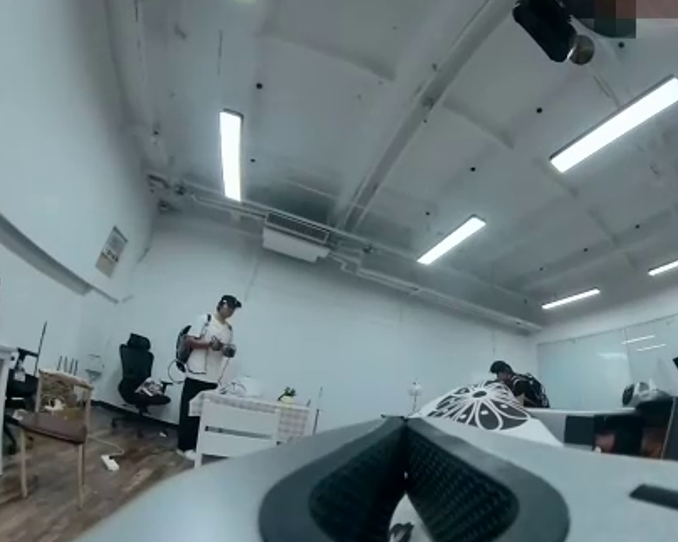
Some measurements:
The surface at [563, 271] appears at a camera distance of 12.9ft.
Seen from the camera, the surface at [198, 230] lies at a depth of 13.6ft.
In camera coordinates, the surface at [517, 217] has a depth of 10.9ft.
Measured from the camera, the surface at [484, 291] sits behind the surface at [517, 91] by 10.7ft.
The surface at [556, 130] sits 6.5ft from the camera.
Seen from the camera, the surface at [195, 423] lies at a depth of 7.7ft.
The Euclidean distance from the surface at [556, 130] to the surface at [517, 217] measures 5.3ft.
